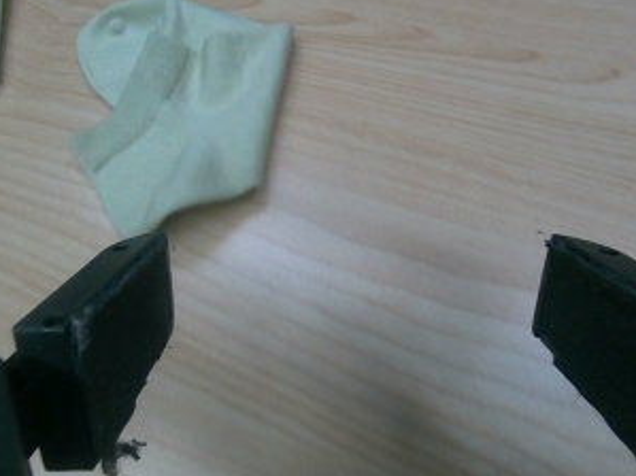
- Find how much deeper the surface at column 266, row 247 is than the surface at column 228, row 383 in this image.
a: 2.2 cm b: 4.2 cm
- a
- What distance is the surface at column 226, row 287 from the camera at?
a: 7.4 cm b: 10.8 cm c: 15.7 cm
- c
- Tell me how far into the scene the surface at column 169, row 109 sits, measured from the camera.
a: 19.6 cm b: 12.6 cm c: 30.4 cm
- a
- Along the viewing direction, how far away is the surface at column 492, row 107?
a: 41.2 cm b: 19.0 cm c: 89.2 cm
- b
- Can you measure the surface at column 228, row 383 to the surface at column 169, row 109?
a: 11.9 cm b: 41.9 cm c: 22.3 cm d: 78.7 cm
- a
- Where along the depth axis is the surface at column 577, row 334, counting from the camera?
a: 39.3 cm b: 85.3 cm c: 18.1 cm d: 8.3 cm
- d
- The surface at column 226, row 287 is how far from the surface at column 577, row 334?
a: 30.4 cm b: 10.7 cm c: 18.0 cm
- b
